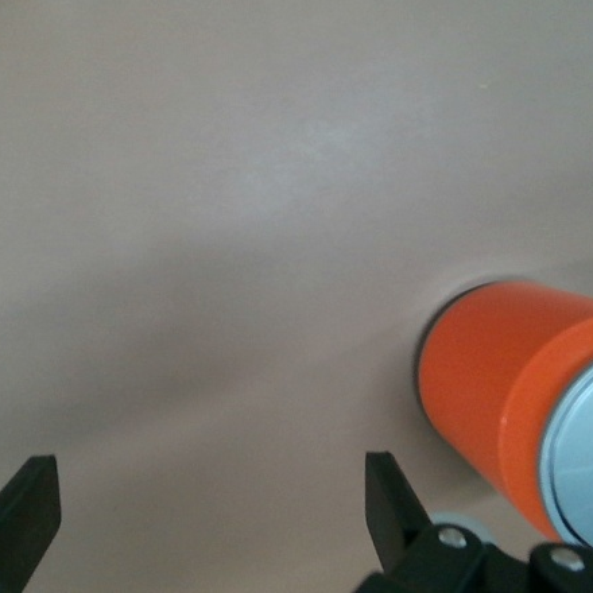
**How far left/right must the TCP travel to sit in line with the orange can?
1) left: 21.0 centimetres
2) right: 21.0 centimetres**
2

**How far to go forward till I'm level with the orange can?
1) 72.8 centimetres
2) 17.1 centimetres
3) 35.3 centimetres**
2

